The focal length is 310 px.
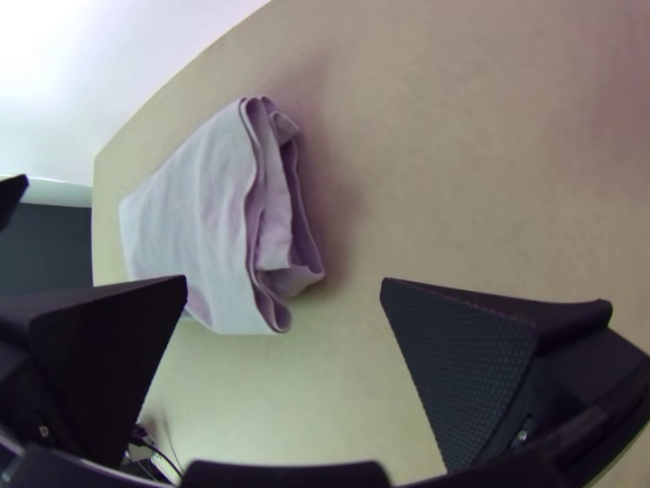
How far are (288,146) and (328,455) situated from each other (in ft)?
0.881

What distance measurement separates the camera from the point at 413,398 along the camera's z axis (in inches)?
7.45

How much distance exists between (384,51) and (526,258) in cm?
16.9

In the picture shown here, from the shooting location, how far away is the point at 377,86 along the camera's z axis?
197mm

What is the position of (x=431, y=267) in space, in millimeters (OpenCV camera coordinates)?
(66, 16, 184)

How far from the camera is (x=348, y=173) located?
0.709 feet

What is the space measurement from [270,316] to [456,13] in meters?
0.254

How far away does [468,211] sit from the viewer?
16.9cm

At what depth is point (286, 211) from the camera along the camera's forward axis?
216 mm

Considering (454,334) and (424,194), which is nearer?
(454,334)

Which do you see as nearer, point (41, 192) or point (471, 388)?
point (471, 388)

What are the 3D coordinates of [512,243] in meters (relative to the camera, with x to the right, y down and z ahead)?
(0.108, 0.003, 0.154)

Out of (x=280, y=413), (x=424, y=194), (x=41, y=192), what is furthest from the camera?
(x=41, y=192)

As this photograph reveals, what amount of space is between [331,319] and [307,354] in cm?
4.1

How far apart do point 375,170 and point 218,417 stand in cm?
32.9

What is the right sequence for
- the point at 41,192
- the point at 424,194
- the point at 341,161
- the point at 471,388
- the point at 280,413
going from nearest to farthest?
the point at 471,388 → the point at 424,194 → the point at 341,161 → the point at 280,413 → the point at 41,192

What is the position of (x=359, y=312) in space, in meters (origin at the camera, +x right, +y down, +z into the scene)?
(0.025, 0.048, 0.214)

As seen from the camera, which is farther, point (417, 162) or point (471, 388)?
point (417, 162)

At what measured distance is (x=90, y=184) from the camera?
91.5 centimetres

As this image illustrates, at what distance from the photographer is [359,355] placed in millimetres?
213

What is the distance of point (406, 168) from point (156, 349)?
0.561 ft

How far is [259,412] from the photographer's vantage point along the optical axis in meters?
0.277

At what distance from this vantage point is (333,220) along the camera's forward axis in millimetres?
224
